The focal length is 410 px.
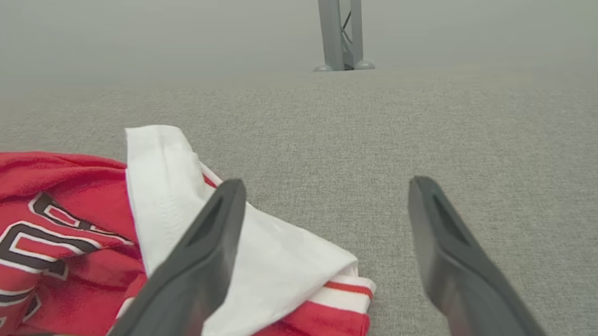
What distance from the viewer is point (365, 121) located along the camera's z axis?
33.9 centimetres

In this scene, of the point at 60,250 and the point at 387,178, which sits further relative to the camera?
the point at 387,178

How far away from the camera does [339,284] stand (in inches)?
7.58

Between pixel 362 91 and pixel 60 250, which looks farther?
pixel 362 91

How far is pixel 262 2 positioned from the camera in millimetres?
678

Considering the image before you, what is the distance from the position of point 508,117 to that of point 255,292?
0.261 m

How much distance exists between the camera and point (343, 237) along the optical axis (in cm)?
24.1

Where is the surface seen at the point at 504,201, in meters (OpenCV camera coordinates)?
(0.129, 0.021, 0.250)

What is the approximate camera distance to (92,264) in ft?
0.666

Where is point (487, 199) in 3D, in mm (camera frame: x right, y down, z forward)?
(119, 20, 252)

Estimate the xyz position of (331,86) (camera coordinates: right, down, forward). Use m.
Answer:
(0.033, -0.083, 0.407)

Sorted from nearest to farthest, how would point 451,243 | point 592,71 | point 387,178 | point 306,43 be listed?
point 451,243
point 387,178
point 592,71
point 306,43

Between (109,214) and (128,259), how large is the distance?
0.121 feet

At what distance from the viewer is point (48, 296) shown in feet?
0.683

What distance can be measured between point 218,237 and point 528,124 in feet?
1.007

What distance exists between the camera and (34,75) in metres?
0.807

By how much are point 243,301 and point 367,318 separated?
2.25 inches

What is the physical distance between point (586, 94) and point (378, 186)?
227mm

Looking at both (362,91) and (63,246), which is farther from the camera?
(362,91)

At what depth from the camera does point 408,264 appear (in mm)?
223

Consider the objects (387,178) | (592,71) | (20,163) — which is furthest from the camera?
(592,71)

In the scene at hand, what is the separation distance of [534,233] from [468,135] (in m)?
0.101

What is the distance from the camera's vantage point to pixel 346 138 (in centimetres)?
32.3
